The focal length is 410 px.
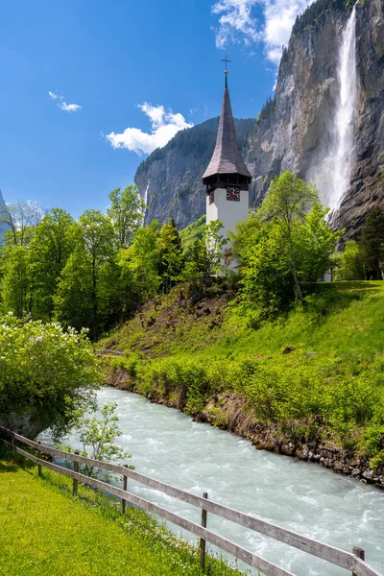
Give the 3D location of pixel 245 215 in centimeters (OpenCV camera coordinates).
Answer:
(660, -898, 5091)

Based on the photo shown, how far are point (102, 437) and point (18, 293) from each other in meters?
39.8

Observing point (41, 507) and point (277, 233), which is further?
point (277, 233)

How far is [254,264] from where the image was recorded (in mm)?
31047

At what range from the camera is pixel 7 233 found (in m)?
52.0

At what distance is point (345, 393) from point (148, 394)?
14.6 m

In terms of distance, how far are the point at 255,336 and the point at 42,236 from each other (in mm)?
31600

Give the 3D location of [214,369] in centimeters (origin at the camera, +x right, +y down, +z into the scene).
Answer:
(118, 424, 2150)

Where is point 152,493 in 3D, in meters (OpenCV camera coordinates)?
(-1.13, 5.83, 11.65)

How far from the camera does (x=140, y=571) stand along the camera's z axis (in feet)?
19.4

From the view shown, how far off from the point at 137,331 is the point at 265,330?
16104 millimetres

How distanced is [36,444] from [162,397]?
1407 centimetres

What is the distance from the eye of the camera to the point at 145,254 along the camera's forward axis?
46062mm

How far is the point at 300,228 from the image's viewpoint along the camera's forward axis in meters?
30.3

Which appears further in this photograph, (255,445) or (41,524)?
(255,445)

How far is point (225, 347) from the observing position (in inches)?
1134

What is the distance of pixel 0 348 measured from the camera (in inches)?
541

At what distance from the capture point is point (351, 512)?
1053 centimetres

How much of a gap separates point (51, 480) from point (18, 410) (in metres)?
3.71

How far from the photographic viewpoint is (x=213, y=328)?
32.7m

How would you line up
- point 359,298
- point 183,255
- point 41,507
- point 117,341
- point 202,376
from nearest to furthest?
point 41,507
point 202,376
point 359,298
point 117,341
point 183,255

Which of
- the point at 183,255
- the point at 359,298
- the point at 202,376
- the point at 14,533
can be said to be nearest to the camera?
the point at 14,533

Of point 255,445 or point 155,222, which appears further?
point 155,222
